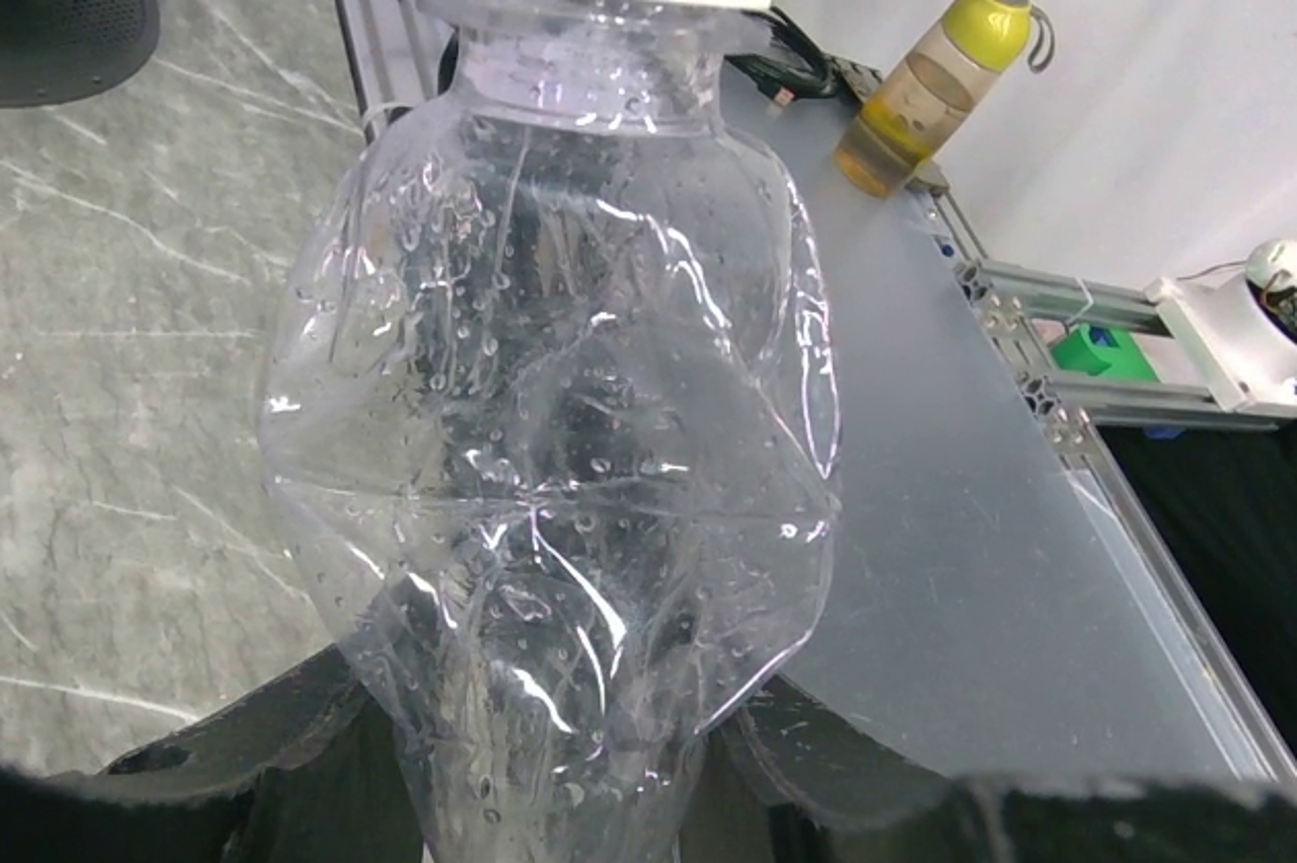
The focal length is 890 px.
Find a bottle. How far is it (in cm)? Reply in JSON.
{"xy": [944, 77], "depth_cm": 70.6}
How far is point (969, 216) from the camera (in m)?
0.865
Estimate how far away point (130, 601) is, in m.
0.340
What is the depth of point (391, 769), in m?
0.094
